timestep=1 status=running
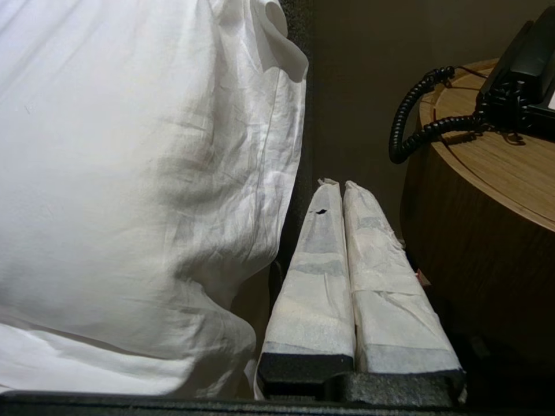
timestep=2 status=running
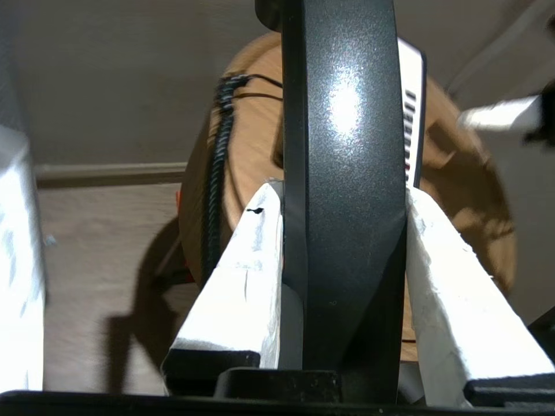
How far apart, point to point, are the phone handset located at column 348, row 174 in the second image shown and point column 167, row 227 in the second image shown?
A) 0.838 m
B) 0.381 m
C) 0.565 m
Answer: A
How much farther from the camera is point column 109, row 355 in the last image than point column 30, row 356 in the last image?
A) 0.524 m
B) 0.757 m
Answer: A
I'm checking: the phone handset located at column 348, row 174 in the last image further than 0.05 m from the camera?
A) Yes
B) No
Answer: A
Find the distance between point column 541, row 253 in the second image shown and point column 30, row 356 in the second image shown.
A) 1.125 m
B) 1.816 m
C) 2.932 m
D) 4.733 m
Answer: A
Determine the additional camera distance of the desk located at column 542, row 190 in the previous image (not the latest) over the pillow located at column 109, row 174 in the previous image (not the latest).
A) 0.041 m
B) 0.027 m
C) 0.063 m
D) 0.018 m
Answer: C
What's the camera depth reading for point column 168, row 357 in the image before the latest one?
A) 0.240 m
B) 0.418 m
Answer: A
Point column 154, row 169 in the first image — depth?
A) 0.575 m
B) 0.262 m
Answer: B
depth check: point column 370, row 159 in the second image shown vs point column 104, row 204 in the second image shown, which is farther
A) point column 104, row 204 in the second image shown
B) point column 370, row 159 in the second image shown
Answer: A
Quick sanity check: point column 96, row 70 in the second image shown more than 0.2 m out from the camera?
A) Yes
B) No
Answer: A
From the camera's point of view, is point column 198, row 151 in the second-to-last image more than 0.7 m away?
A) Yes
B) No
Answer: B
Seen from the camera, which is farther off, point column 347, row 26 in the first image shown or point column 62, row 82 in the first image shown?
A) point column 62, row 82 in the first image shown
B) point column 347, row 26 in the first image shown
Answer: B
